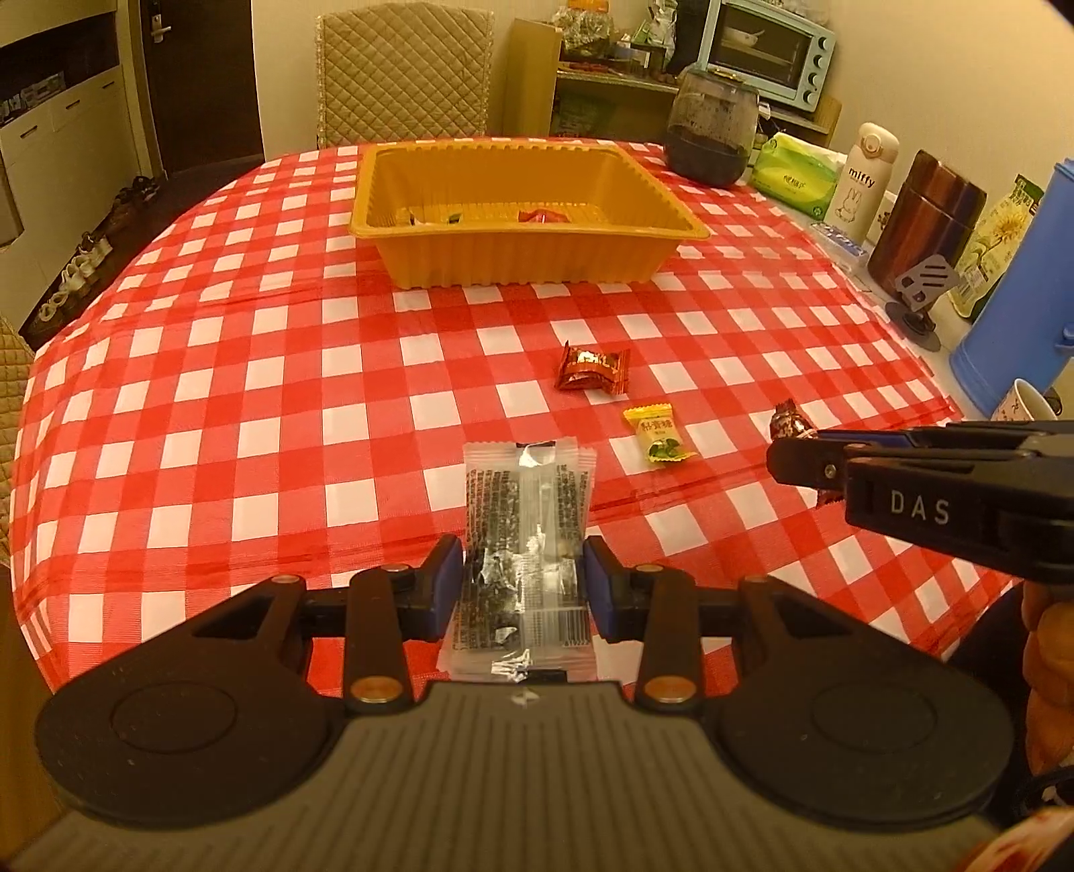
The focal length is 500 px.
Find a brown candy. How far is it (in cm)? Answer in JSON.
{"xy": [583, 370], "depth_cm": 31.2}
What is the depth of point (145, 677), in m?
0.050
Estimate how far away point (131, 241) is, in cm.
181.4
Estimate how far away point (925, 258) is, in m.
0.450
